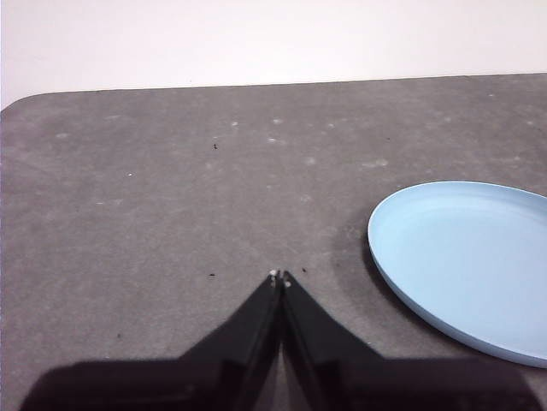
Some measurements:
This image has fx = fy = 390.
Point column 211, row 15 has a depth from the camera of 67.8 cm.
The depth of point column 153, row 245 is 33.7 cm.
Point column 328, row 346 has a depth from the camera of 8.3 cm.
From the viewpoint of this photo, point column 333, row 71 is 76.2 cm away.
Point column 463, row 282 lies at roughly 29.4 cm from the camera.
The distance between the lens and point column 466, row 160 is 47.8 cm.
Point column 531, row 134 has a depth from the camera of 54.7 cm.
